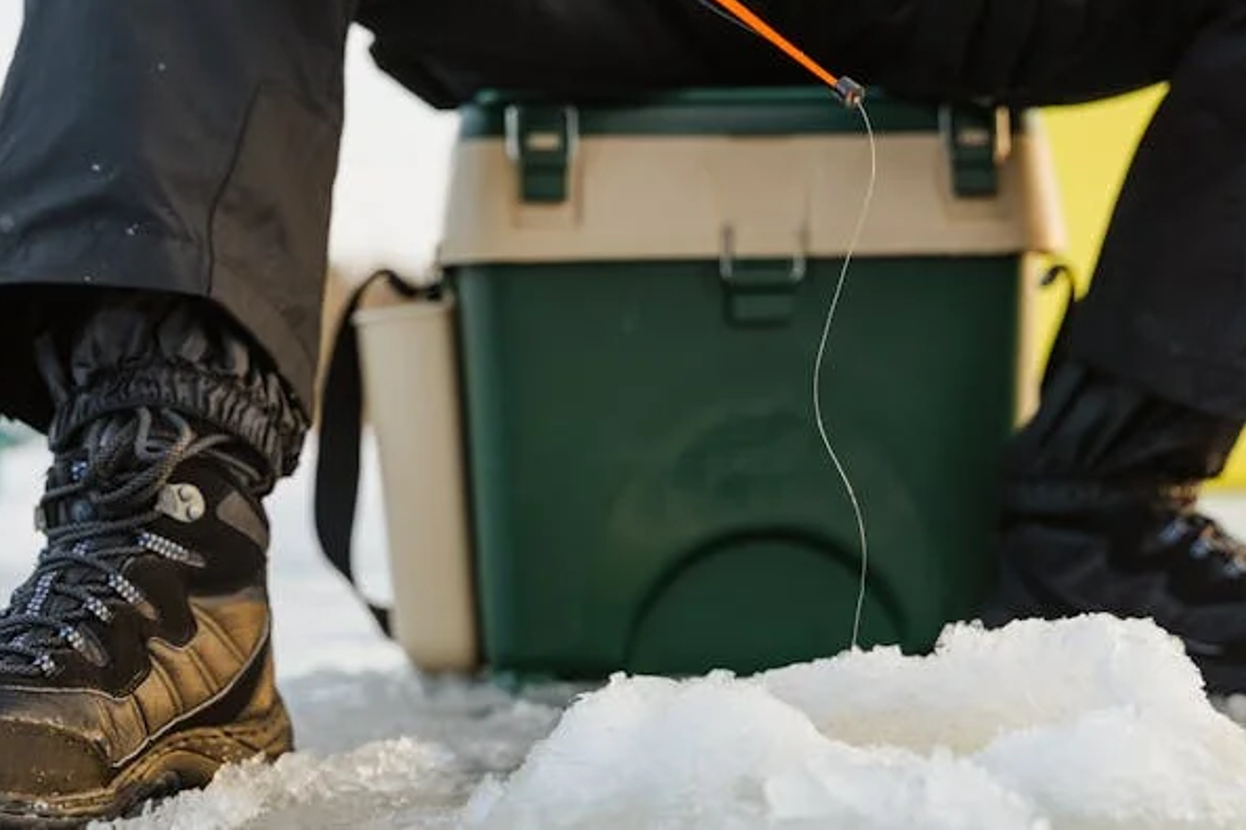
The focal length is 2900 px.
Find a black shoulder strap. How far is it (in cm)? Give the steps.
Pixel: (349, 443)
Edge pixels: (366, 279), (378, 627)
Span in the image = √((378 − 366)² + (627 − 279)²) = 348 px
Real span ≈ 22.1 cm
Depth = focal length × real span / span in the image = 2900 × 22.1 / 348 = 184.2 cm
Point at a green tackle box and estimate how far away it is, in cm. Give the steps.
Pixel: (718, 374)
Edge pixels: (479, 625), (1033, 116)
Span in the image = √((1033 − 479)² + (625 − 116)²) = 752 px
Real span ≈ 46.8 cm
Depth = focal length × real span / span in the image = 2900 × 46.8 / 752 = 180.5 cm
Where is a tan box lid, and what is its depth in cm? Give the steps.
Pixel: (752, 198)
Edge pixels: (449, 202), (1054, 189)
Span in the image = √((1054 − 449)² + (202 − 189)²) = 605 px
Real span ≈ 37.3 cm
Depth = focal length × real span / span in the image = 2900 × 37.3 / 605 = 178.8 cm
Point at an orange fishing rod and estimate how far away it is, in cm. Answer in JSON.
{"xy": [737, 9], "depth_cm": 148.3}
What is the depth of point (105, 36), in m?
1.46
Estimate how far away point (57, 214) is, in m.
1.43
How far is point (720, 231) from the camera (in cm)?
178.8
